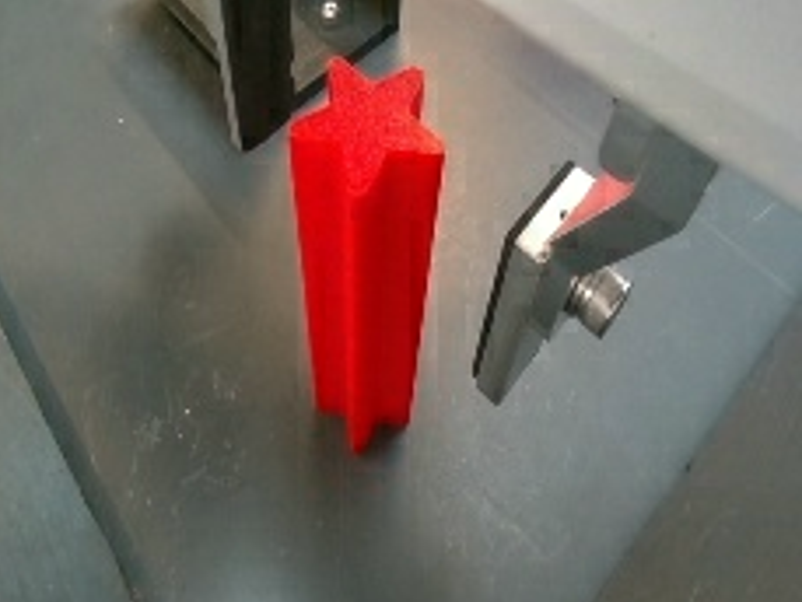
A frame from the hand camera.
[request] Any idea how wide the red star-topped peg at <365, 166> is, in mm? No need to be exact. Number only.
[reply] 33
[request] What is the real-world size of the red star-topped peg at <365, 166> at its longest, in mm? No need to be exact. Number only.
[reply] 99
